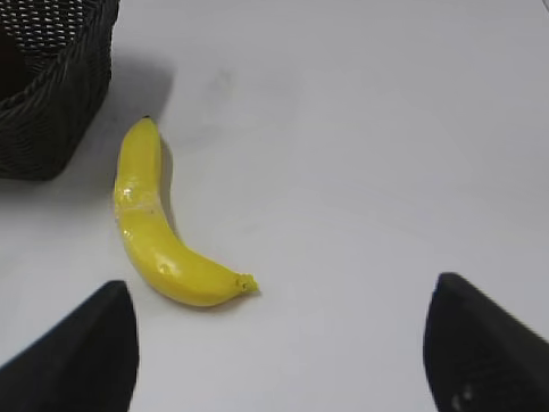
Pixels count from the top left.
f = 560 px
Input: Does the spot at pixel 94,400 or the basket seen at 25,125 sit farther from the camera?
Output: the basket seen at 25,125
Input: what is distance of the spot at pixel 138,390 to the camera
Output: 13.6 in
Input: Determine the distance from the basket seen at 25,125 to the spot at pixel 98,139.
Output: 4.0 in
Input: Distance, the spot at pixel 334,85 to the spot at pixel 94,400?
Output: 17.6 in
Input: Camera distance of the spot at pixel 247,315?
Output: 14.7 in
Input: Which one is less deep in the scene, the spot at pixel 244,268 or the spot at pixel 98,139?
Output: the spot at pixel 244,268
